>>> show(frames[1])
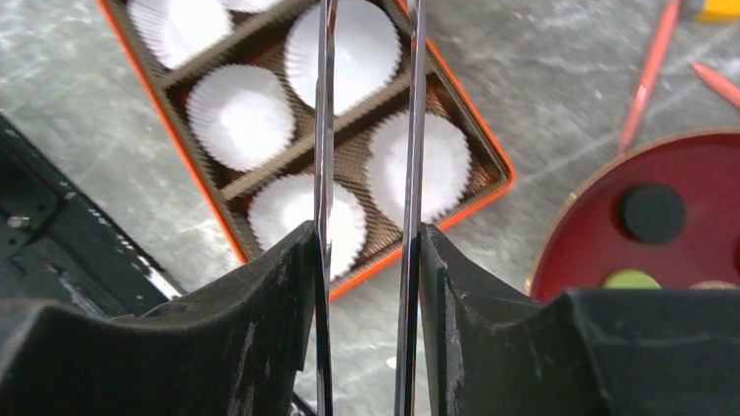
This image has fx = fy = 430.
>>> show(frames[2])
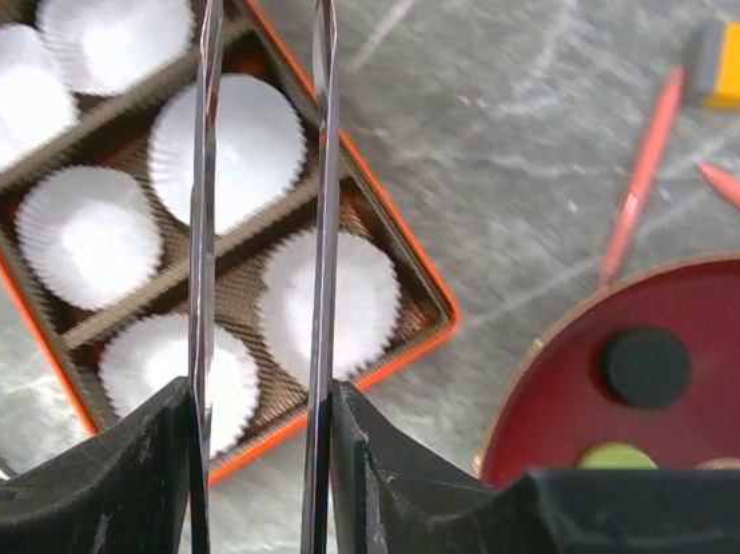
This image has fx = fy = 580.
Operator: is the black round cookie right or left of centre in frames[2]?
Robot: right
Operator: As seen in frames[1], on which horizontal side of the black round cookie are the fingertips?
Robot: left
